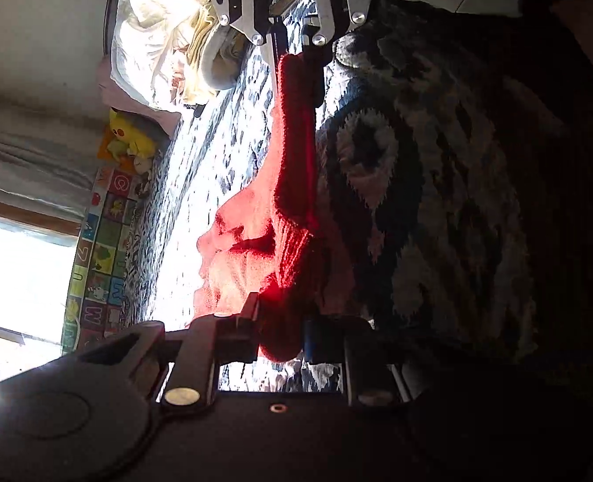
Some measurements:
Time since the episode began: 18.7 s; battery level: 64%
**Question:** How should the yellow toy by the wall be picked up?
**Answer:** Gently, with a soft squeeze

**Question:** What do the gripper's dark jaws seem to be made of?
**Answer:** Hard plastic or metal

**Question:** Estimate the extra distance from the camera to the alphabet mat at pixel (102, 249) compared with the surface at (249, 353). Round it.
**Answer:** 162 cm

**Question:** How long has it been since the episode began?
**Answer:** It has been 18.7 s since the episode began.

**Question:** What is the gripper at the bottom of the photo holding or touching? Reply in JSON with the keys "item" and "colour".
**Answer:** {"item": "cloth", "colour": "red"}

